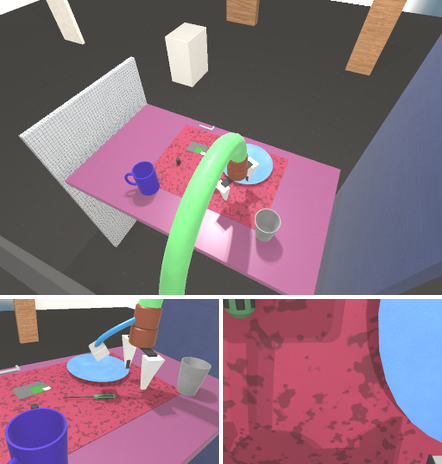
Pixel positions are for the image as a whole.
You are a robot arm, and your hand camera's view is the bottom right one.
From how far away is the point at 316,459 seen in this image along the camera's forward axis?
0.180 metres

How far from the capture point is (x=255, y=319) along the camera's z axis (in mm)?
116

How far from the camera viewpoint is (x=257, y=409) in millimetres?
150

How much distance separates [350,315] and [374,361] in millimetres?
31

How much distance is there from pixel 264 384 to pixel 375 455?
102mm

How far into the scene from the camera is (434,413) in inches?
5.33

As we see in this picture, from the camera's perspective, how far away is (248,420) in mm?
155

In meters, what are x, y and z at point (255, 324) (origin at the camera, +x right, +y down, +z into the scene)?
(-0.039, -0.029, 0.117)

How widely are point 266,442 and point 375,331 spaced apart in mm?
110

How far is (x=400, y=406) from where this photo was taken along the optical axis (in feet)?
0.423

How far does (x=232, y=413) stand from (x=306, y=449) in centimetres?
5.9

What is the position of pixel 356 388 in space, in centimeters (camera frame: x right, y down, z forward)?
(1.5, 0.4, 14.1)

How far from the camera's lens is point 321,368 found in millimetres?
133

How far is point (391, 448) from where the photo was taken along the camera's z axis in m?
0.174

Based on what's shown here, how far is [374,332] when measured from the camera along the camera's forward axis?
120 mm

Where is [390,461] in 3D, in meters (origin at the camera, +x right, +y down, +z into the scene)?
(0.046, 0.064, 0.183)
